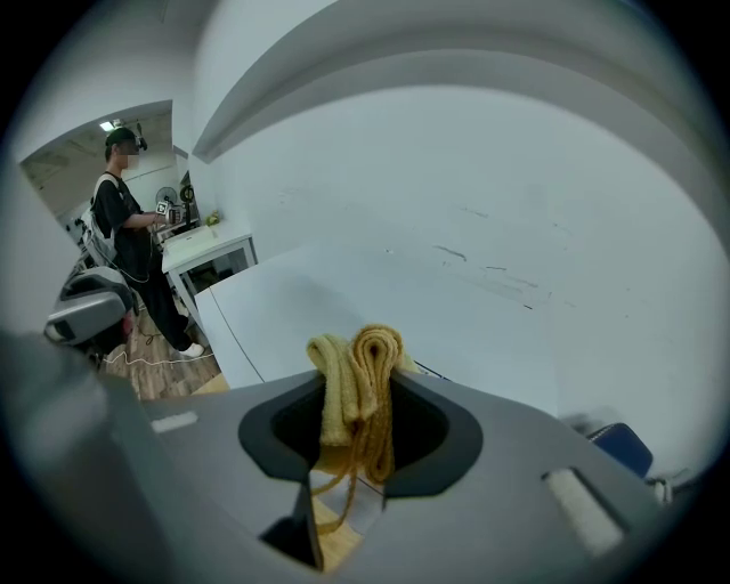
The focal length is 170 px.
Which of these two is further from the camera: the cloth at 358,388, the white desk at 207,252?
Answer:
The white desk.
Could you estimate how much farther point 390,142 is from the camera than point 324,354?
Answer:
23.5 centimetres.
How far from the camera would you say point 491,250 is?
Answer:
30.6 centimetres.
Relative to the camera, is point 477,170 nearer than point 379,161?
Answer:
Yes.
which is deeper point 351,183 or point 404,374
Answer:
Point 351,183.
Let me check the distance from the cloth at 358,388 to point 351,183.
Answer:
49.4 centimetres.
